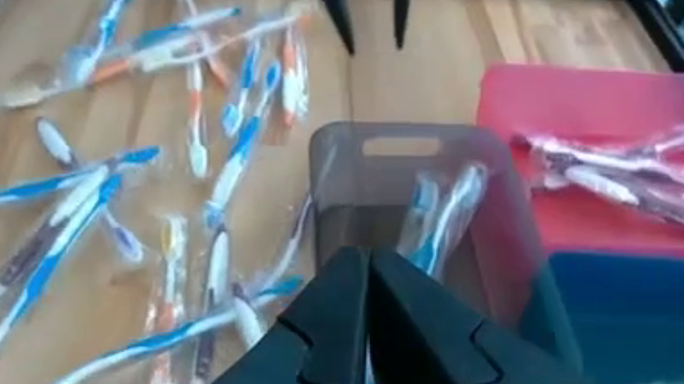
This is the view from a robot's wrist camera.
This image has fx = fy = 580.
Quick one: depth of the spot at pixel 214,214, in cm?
about 43.8 cm
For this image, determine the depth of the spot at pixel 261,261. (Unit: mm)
about 421 mm
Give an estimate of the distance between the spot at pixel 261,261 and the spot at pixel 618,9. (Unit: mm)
about 543 mm
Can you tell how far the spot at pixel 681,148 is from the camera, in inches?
about 20.2 in
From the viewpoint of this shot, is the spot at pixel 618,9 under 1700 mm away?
yep
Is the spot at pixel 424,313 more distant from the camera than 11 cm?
nope
